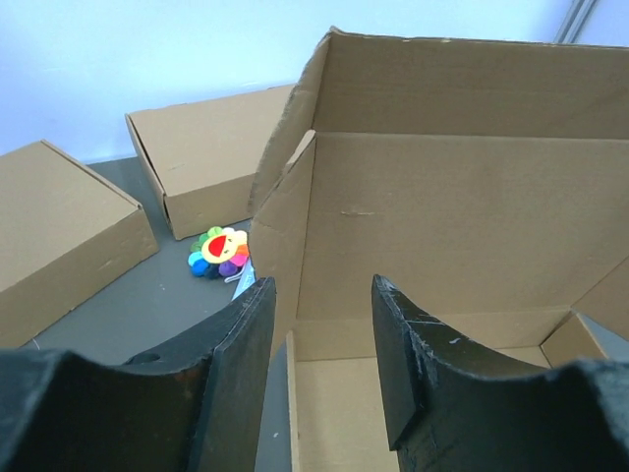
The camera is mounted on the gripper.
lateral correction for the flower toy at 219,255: Left.
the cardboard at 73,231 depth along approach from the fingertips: 0.147 m.
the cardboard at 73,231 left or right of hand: Left.
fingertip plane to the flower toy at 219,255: 0.165 m.
